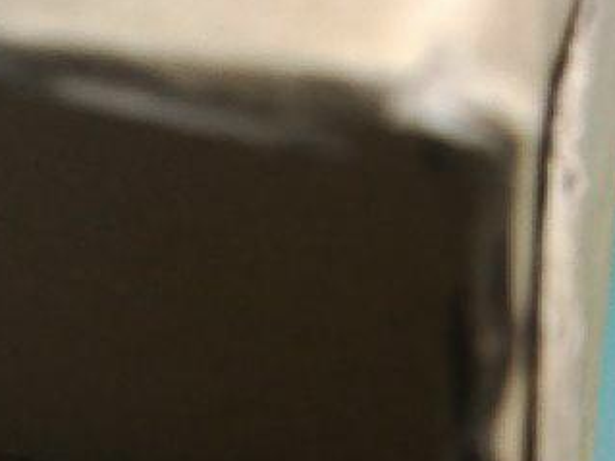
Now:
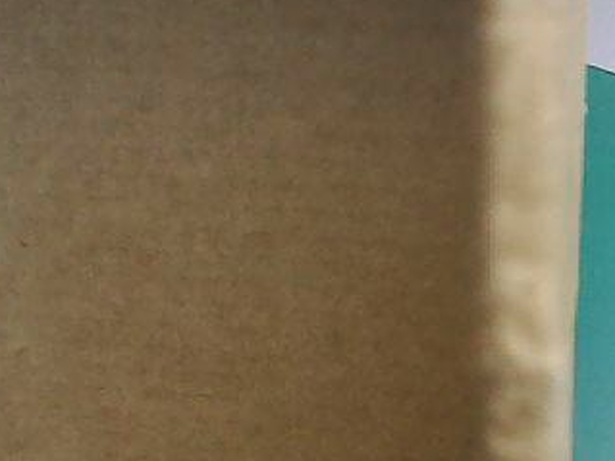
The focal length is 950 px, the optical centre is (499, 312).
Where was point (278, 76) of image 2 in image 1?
out of view
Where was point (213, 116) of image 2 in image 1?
out of view
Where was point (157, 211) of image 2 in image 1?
out of view
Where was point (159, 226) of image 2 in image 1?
out of view
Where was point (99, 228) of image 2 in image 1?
out of view
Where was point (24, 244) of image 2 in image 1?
out of view
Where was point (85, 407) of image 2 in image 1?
out of view
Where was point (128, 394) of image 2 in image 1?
out of view
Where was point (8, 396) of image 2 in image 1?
out of view
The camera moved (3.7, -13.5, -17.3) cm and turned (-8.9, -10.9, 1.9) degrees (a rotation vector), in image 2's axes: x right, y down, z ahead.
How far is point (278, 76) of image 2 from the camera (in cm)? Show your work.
Match in image 1: out of view, so can't triangulate
Depth ≈ 15.6 cm
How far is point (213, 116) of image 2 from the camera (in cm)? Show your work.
Match in image 1: out of view, so can't triangulate
Depth ≈ 15.6 cm
